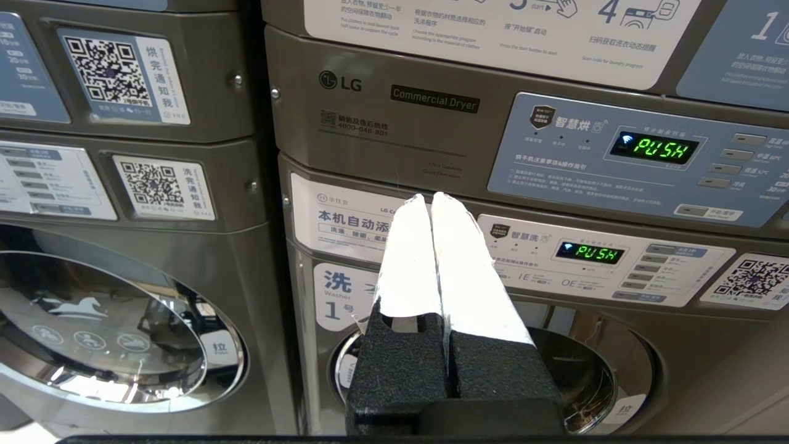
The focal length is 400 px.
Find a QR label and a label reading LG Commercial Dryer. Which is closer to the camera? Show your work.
QR label: pixel (165, 184), depth ≈ 47.0 cm
Label reading LG Commercial Dryer: pixel (604, 42), depth ≈ 29.9 cm
Compare the depths: 29.9 < 47.0
Closer to the camera: label reading LG Commercial Dryer
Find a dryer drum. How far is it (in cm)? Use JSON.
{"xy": [108, 335], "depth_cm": 69.7}
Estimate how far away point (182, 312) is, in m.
0.64
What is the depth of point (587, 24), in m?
0.29
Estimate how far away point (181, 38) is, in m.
0.36
